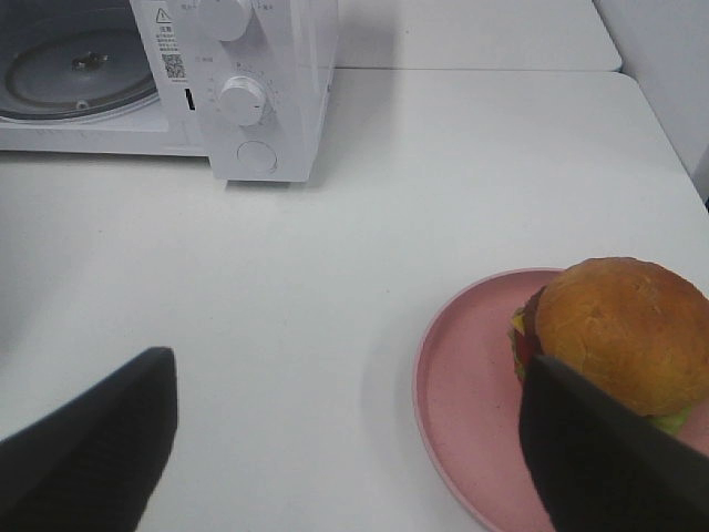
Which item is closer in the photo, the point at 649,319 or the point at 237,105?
the point at 649,319

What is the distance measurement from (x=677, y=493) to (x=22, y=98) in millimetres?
652

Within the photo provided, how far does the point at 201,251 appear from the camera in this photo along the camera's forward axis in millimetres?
477

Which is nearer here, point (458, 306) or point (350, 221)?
point (458, 306)

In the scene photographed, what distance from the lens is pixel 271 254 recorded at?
18.64 inches

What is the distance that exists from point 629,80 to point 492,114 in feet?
0.585

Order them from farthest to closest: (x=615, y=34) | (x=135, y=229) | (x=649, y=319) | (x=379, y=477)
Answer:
1. (x=615, y=34)
2. (x=135, y=229)
3. (x=379, y=477)
4. (x=649, y=319)

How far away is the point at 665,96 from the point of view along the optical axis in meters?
0.593

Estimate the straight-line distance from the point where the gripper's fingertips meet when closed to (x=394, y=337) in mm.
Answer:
295

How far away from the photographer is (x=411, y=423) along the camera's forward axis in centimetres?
36.4

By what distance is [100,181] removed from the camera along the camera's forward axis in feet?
1.794

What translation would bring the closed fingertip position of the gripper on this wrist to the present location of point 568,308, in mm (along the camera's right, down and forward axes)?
(121, 5, 196)

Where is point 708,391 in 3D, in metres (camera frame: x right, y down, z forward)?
(0.185, 0.076, 0.292)

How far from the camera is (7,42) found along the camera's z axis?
2.144ft

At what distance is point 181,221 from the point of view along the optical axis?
1.654ft

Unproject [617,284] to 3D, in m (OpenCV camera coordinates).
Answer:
(0.145, 0.021, 0.310)

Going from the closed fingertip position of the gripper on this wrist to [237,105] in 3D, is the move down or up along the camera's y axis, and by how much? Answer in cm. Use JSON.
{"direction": "up", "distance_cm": 14.4}

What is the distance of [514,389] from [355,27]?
1.855 ft

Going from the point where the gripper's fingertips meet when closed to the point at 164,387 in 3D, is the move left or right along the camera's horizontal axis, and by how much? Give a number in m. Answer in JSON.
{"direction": "left", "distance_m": 0.038}

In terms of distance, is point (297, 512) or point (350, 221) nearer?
point (297, 512)

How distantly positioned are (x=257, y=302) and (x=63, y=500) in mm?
366

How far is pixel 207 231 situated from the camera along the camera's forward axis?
1.622 ft

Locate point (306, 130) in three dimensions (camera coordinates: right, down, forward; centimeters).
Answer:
(-4.3, -10.1, 48.4)

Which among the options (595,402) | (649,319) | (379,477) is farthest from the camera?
(379,477)

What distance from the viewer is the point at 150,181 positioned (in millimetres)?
545

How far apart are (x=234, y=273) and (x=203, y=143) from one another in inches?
5.11
